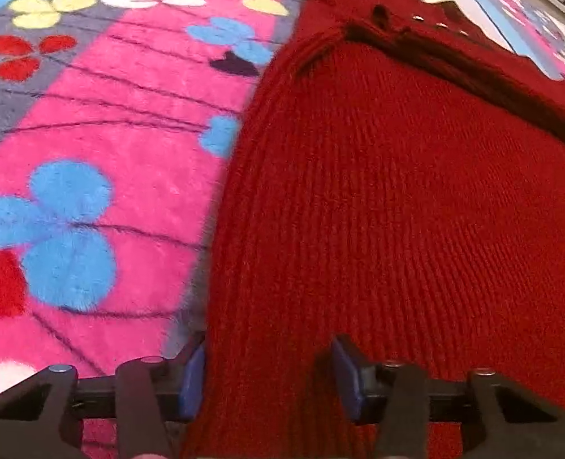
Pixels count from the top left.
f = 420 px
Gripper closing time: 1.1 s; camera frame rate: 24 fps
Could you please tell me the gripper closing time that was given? The gripper closing time is 1.1 s.
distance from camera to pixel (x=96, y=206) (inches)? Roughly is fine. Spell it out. seven inches
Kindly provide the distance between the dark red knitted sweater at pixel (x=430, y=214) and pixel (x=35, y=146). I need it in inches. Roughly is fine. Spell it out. eight inches
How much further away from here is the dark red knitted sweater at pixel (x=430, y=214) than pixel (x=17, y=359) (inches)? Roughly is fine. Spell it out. four inches
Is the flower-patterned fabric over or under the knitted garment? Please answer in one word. Under
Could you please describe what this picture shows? A red ribbed knit garment lies spread out on a colourful flower-patterned fabric, with dark gripper fingers visible at the bottom edge.
